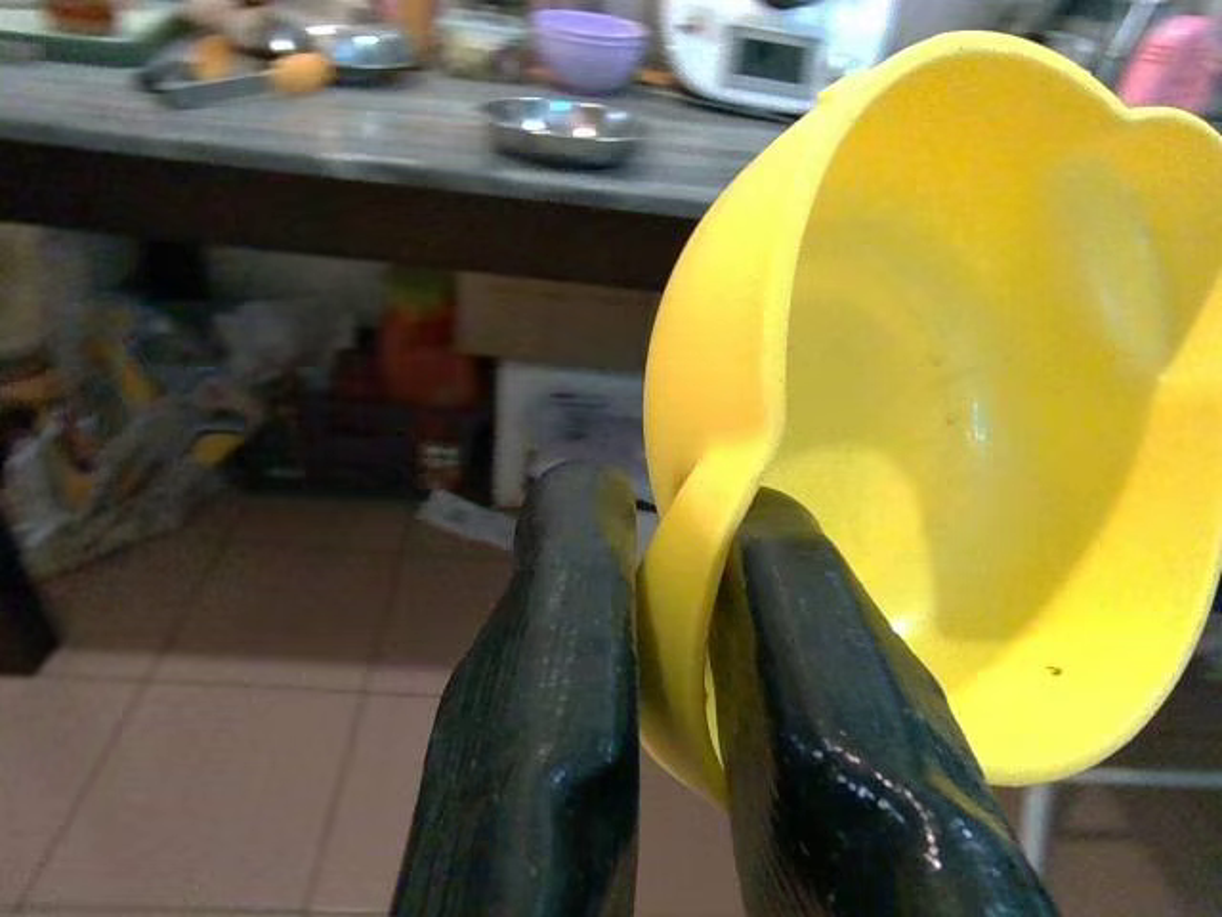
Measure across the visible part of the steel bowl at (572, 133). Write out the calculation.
Physical size ≈ 13.2 cm
Edge pixels: (489, 123), (641, 142)
Size in the image = sqrt((641 - 489)^2 + (142 - 123)^2) = 153 px
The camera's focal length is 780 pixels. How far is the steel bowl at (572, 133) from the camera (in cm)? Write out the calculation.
Depth = focal length * physical size / size in the image = 780 * 13.2 / 153 = 67.3 cm
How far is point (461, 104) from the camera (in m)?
0.862
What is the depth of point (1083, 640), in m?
0.151
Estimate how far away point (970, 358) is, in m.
0.172
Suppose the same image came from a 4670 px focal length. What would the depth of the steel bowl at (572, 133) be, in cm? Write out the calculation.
Depth = focal length * physical size / size in the image = 4670 * 13.2 / 153 = 402.9 cm
